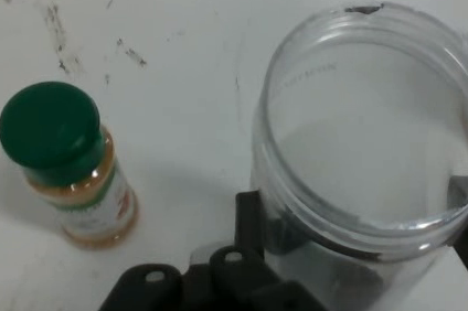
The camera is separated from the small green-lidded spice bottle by 0.247 m.
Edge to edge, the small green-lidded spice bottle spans 0.035 m.
